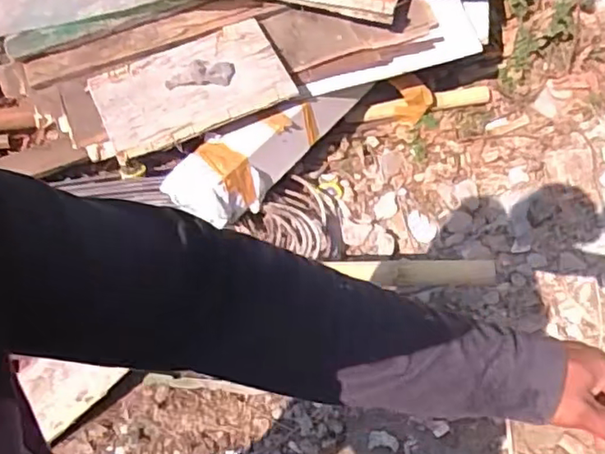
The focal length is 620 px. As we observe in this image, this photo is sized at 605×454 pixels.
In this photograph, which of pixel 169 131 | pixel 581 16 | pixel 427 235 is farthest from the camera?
pixel 581 16

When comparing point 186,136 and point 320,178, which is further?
point 320,178

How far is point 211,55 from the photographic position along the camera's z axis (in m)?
1.630

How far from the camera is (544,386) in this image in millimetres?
472

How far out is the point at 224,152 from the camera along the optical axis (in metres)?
1.571

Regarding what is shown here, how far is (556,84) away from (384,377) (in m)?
1.720

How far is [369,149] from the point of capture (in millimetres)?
1815

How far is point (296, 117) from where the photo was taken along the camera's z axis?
1.621 meters

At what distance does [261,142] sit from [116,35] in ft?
1.695

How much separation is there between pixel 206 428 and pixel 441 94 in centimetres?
116.4

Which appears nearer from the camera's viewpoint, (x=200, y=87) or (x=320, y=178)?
(x=200, y=87)

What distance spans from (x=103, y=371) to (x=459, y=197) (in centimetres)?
104.3

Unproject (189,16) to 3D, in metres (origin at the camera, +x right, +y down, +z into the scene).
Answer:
(-0.307, -0.572, 1.689)

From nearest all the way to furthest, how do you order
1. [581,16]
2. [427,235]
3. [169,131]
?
[169,131] → [427,235] → [581,16]

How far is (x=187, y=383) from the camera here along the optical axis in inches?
59.25

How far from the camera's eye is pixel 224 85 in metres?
1.601

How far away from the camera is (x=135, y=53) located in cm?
169.2

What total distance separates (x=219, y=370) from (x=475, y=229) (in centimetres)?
133.2

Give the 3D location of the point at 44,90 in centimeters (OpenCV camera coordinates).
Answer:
(-69.7, -37.0, 168.3)

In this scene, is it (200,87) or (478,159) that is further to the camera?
(478,159)

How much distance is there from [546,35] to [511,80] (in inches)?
6.62

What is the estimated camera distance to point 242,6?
66.47 inches

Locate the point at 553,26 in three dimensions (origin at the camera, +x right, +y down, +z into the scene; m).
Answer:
(0.776, -0.619, 1.925)
